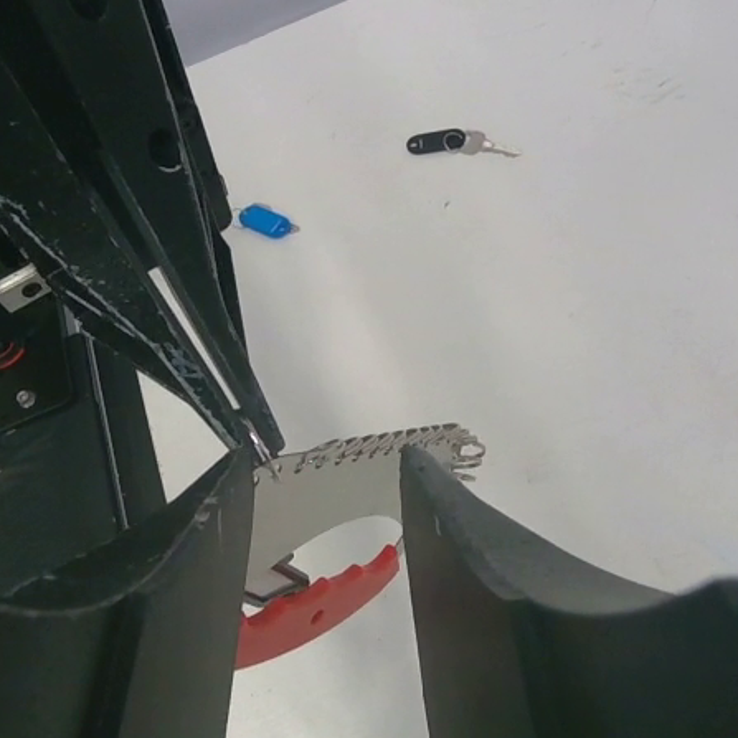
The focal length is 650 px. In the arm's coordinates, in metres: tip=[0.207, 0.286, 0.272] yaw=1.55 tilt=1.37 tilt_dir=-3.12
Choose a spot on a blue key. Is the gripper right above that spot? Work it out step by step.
Blue key: at (258, 218)
Where the gripper would land: (413, 623)
Error right in the picture ≈ -0.109 m
Error up in the picture ≈ 0.316 m
Picture right, in the arm's axes = (cos(yaw), sin(yaw)) = (cos(1.55), sin(1.55)) = (0.021, 1.000)
Picture up, in the arm's axes = (-sin(yaw), cos(yaw)) = (-1.000, 0.021)
Move = error right × picture right + error up × picture up = -0.109 × (0.021, 1.000) + 0.316 × (-1.000, 0.021) = (-0.318, -0.102) m
Target = tip + move = (0.207, 0.286) + (-0.318, -0.102) = (-0.111, 0.184) m
Distance to move = √((-0.318)² + (-0.102)²) = 0.334 m
Lined up (within 0.02 m)? 0.334 ≥ 0.02, so no
